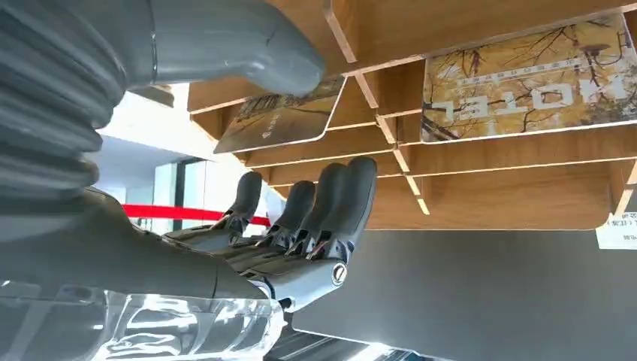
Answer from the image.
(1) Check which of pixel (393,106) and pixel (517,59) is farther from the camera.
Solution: pixel (393,106)
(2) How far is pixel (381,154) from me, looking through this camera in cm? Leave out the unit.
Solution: 19.4
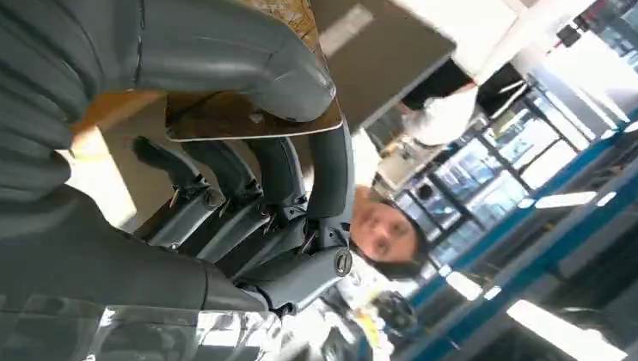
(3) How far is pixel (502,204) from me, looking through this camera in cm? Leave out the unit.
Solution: 473.0
